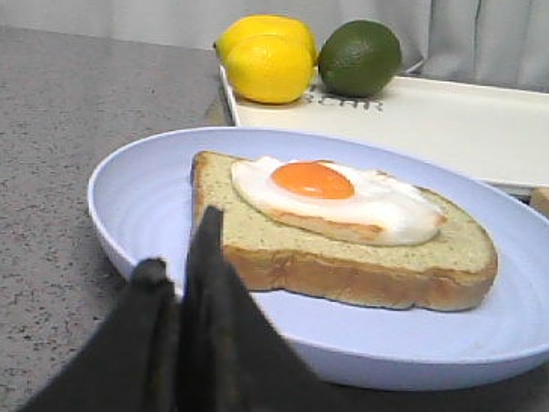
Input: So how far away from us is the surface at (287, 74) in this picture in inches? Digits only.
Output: 23
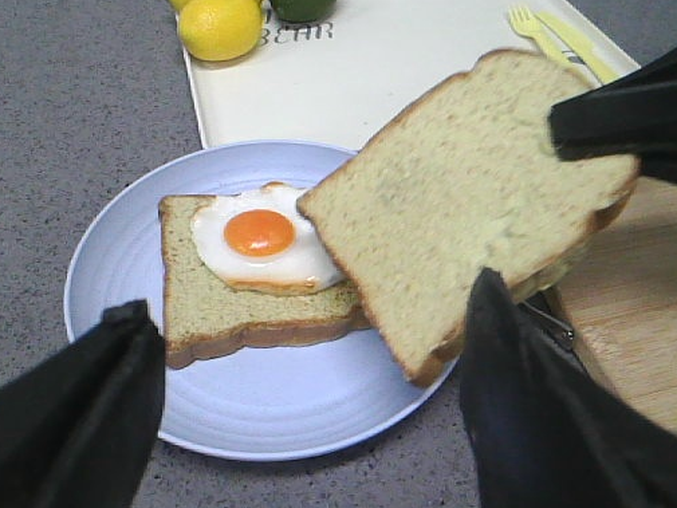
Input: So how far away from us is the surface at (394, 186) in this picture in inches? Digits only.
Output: 12
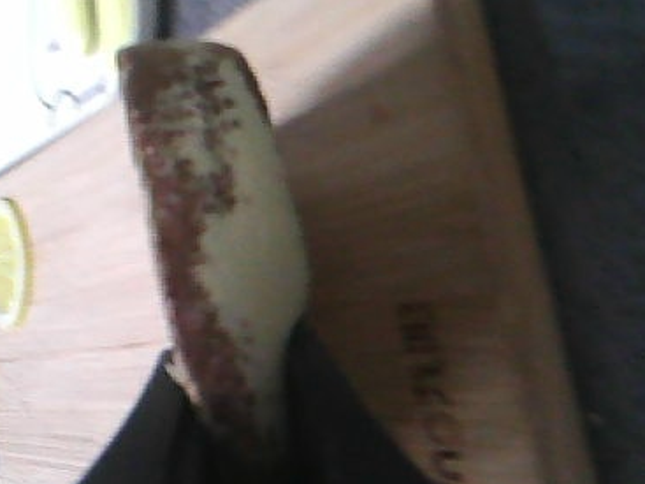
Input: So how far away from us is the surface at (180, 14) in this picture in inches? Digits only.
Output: 12
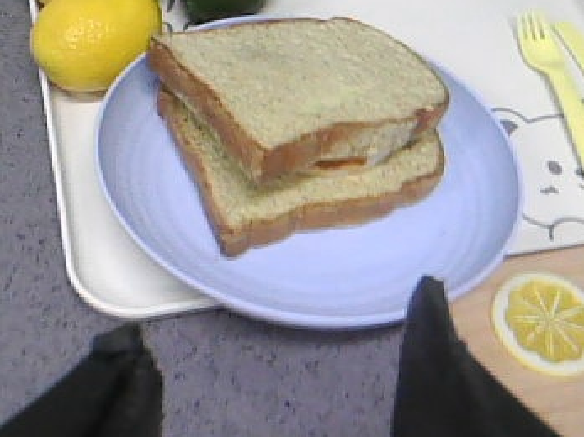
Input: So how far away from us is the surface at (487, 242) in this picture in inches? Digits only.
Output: 16
